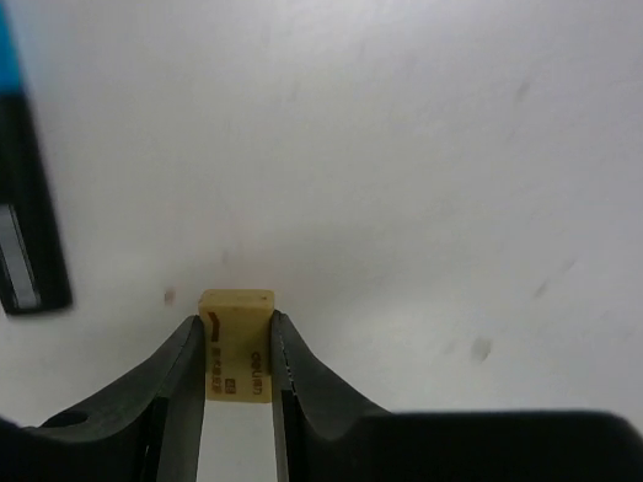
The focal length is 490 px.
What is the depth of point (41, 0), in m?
0.145
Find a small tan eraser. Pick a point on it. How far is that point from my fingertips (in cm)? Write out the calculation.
Where the fingertips would meet: at (239, 325), depth ≈ 14.9 cm
Small tan eraser: at (236, 315), depth ≈ 13.4 cm
Ahead = object depth - fingertip depth = 13.4 - 14.9 = -1.5 cm
Right of the fingertips ≈ 0.0 cm
Down from the fingertips ≈ -0.5 cm
Straight-line distance = sqrt(ahead^2 + right^2 + down^2) = sqrt((-1.5)^2 + 0.0^2 + (-0.5)^2) = 1.6 cm
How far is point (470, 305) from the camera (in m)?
0.160
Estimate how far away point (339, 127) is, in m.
0.149
